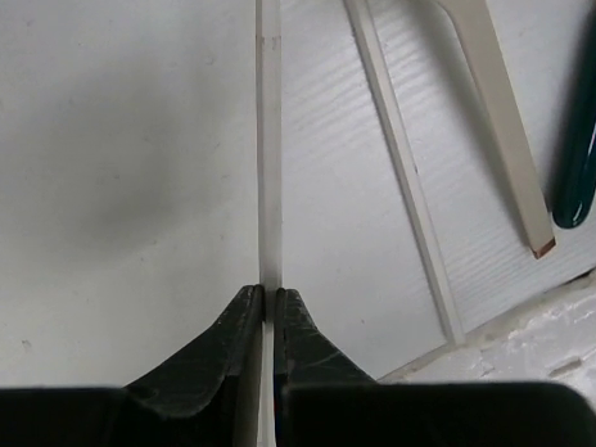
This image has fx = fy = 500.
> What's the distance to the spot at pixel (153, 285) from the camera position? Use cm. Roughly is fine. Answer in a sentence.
Along the camera's viewing axis, the spot at pixel (153, 285) is 20 centimeters out.
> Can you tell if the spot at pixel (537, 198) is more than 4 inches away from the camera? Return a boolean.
true
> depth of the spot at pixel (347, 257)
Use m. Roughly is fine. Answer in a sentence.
From where the picture was taken, the spot at pixel (347, 257) is about 0.21 meters away.
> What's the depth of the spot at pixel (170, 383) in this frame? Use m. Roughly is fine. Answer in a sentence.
The spot at pixel (170, 383) appears at a camera distance of 0.08 meters.
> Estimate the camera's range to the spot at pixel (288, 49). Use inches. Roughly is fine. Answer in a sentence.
In camera coordinates, the spot at pixel (288, 49) has a depth of 6 inches.
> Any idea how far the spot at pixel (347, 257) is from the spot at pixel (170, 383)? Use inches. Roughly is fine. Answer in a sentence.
Going straight from the spot at pixel (347, 257) to the spot at pixel (170, 383) covers 5 inches.
